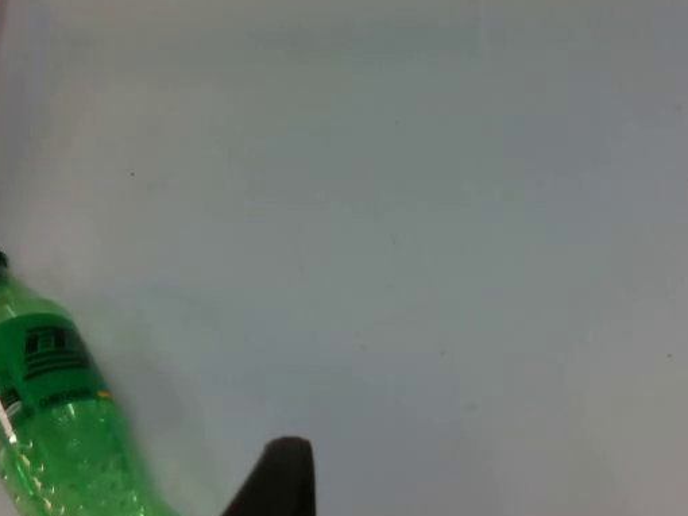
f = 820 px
**At what distance from the camera does pixel column 404, row 72 appear?
(a) 0.367 m
(b) 0.213 m
(c) 0.633 m**
c

**At what distance from the camera does pixel column 219, row 35 appear?
(a) 0.668 m
(b) 0.453 m**
a

**At what distance from the camera does pixel column 140, row 272 appear?
(a) 0.505 m
(b) 0.944 m**
a

**At what distance from the camera does pixel column 289, row 337 appear?
(a) 1.032 m
(b) 0.472 m**
b

